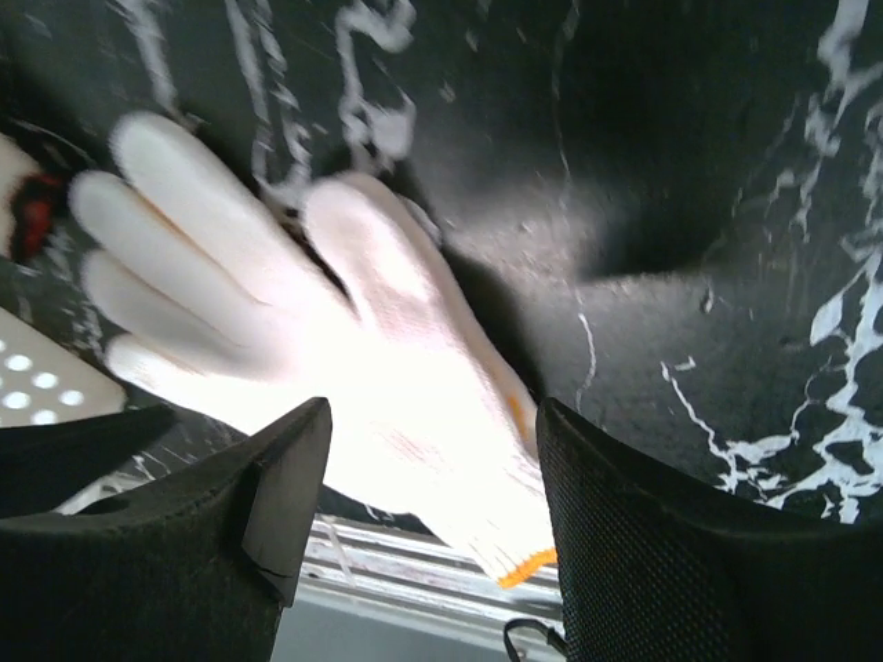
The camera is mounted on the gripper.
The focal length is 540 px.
Prompt: Going 3 cm along the direction the fingers point: short of the white glove @ column 240, row 330 still? (yes/no)
Response: yes

Prompt: How far is the shallow white perforated plastic basket @ column 47, row 386 from my fingertips? Report lengths in centimetres.
Response: ~23.0 cm

Prompt: What side-to-side motion aligns the claw with the white glove @ column 240, row 330? Report lengths in centimetres.
Response: left by 7.7 cm

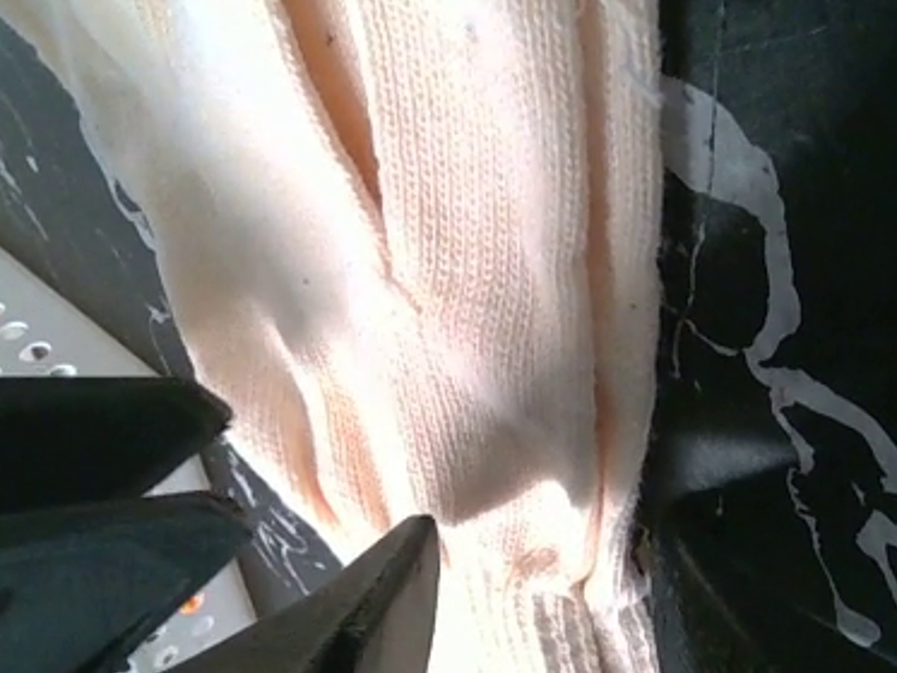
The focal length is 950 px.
Prompt: Going 1.1 cm along the direction the fingers point: short of the cream glove @ column 381, row 140 still? (yes/no)
Response: yes

Prompt: What side-to-side motion aligns the claw with the cream glove @ column 381, row 140? Report lengths in centimetres.
Response: left by 2.1 cm

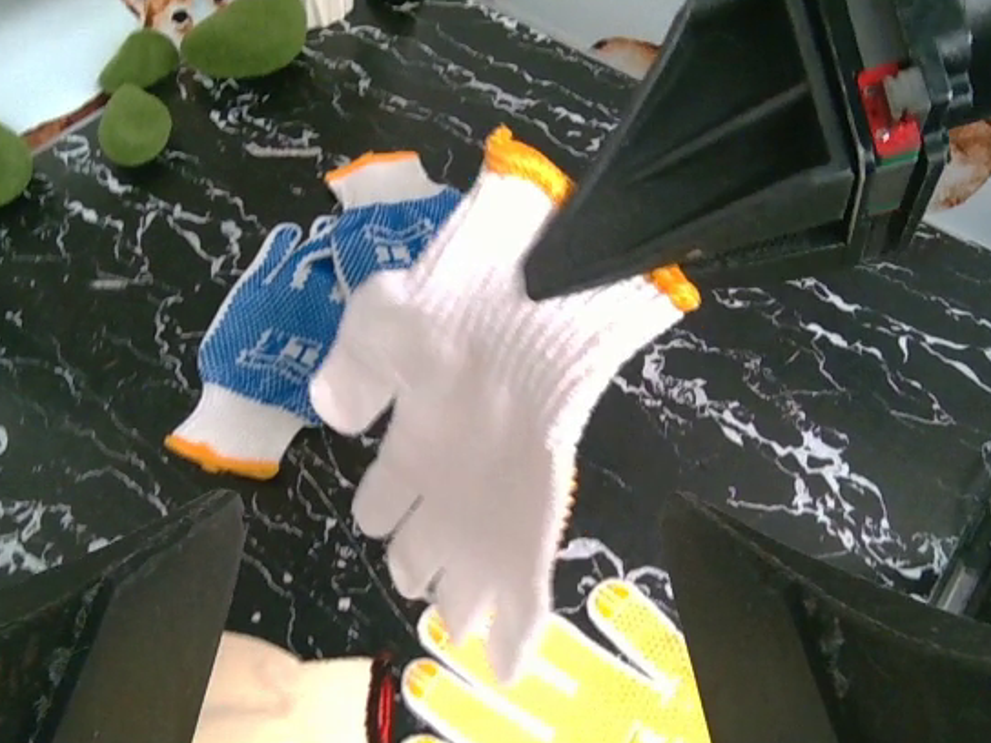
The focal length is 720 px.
Prompt: Going 3 cm along the direction the fingers point: short of the white glove @ column 494, row 376 still? (yes/no)
Response: yes

Prompt: What side-to-side motion aligns the claw with the white glove @ column 494, row 376? Report lengths in centimetres.
Response: right by 1.2 cm

